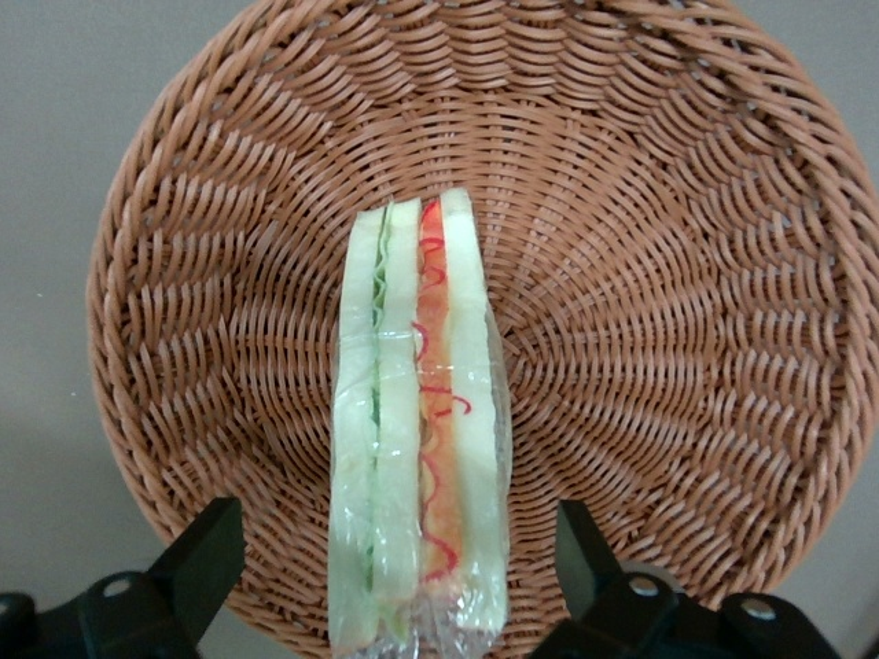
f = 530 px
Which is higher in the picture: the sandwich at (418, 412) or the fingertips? The sandwich at (418, 412).
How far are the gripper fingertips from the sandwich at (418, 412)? 3.1 cm.
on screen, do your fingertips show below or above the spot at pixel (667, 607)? Above.
